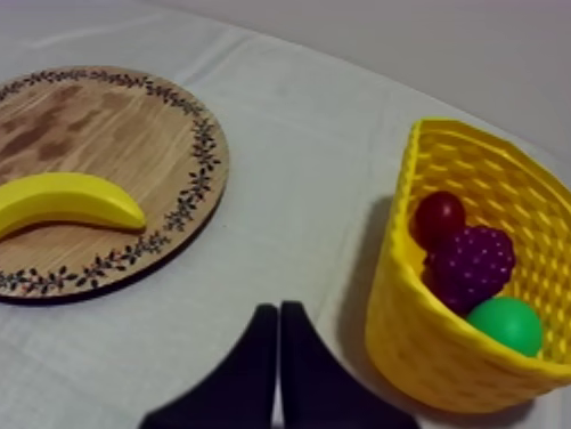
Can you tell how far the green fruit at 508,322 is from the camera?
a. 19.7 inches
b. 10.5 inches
b
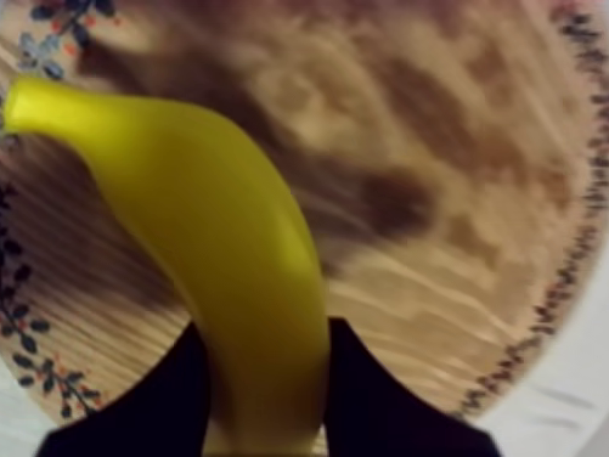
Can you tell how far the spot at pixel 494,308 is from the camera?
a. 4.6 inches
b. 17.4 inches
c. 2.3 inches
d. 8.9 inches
d
